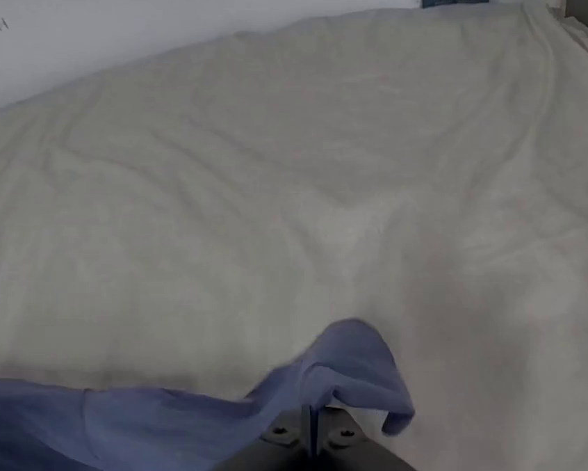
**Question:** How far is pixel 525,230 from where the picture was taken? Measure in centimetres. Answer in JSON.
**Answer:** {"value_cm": 33.1}

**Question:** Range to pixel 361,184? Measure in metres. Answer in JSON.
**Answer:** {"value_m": 0.421}

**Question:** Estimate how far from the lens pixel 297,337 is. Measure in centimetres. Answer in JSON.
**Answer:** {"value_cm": 32.1}

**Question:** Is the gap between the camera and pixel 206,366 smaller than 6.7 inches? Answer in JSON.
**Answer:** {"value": false}

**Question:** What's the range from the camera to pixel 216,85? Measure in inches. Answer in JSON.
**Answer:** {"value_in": 26.9}

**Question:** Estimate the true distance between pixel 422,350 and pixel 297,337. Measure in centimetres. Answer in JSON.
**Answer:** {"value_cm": 10.2}

